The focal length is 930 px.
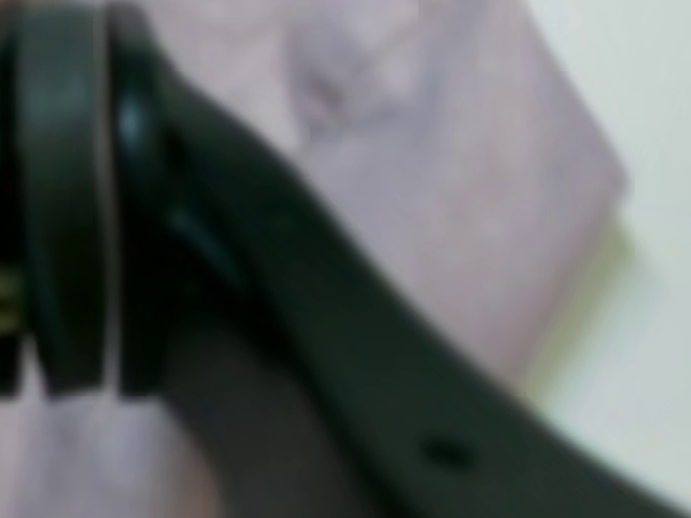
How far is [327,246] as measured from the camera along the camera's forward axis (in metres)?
0.082

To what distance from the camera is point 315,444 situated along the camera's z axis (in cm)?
6.8

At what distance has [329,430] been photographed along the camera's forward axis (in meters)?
0.065

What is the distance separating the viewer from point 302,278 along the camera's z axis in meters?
0.077

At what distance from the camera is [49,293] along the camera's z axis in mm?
89

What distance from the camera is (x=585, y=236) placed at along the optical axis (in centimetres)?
17.8

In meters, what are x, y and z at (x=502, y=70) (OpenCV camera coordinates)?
(0.026, -0.033, 0.172)

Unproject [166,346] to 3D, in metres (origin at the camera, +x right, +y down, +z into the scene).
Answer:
(-0.019, 0.009, 0.098)

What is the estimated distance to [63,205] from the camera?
0.086 meters

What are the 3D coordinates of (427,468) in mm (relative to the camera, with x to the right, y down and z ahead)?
(4, 12, 61)

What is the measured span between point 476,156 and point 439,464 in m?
0.112

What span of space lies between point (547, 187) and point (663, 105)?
2.5 cm

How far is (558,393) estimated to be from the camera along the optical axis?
17.9 centimetres

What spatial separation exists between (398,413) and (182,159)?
0.116ft

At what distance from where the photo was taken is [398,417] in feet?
0.213
